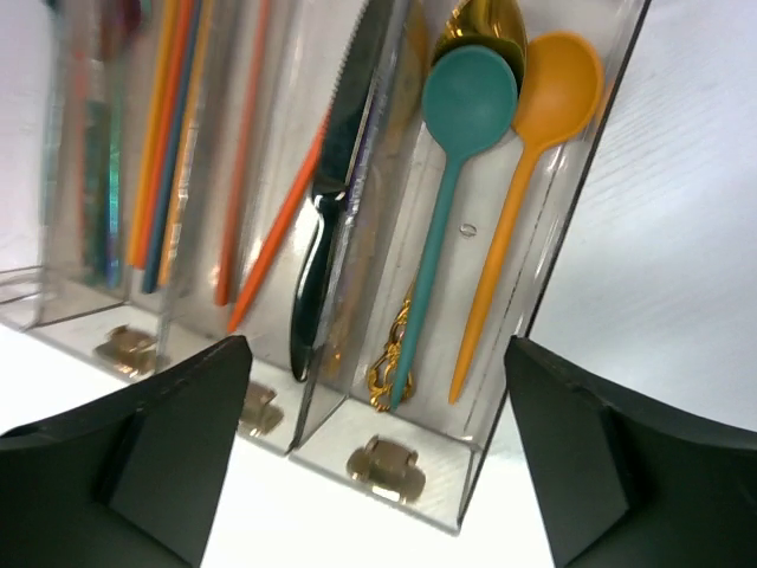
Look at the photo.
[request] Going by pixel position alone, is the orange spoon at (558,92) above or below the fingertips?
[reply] Above
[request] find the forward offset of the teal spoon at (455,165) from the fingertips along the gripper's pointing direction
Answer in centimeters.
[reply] 9.7 cm
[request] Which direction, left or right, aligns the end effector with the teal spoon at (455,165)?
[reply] Right
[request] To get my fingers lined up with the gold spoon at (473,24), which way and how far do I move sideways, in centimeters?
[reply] Right: 3.8 cm
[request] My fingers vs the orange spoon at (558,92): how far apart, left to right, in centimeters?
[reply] Right: 7.5 cm
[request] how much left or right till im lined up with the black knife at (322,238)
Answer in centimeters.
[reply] Left: 2.8 cm
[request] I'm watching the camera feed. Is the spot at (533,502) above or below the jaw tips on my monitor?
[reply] Below
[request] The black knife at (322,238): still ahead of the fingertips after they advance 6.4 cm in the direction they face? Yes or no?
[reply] Yes
